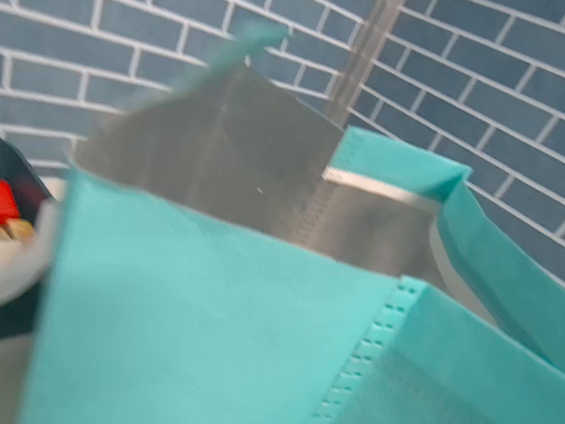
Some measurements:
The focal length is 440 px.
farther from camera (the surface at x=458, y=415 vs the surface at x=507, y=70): surface at x=507, y=70
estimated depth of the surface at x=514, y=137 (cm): 75
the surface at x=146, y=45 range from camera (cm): 59
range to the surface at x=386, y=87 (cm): 87
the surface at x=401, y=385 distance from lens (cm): 13
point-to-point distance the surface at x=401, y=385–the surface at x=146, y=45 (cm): 57
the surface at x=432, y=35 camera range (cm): 83
